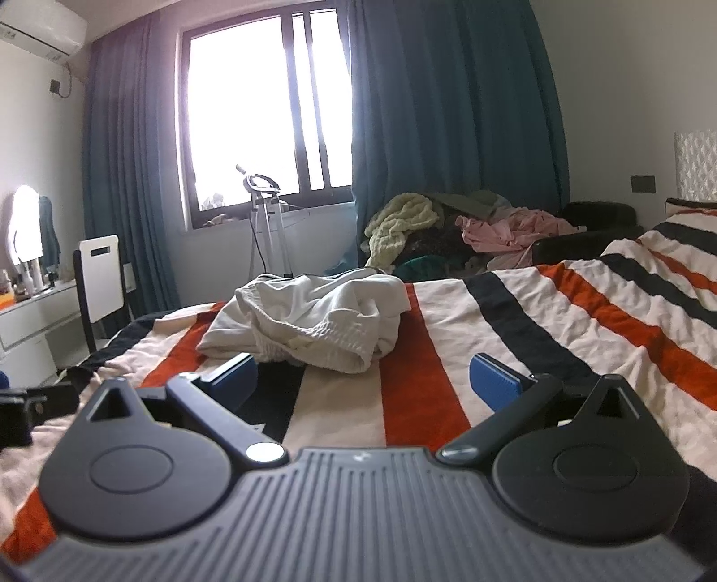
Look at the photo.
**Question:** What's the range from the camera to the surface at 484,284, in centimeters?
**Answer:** 72.9 centimeters

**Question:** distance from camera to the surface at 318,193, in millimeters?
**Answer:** 1998 millimeters

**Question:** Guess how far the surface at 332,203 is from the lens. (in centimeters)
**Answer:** 199.2 centimeters

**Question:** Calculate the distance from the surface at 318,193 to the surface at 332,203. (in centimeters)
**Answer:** 10.8 centimeters

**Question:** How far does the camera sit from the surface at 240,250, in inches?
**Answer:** 74.2 inches

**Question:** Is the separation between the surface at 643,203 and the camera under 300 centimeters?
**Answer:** yes

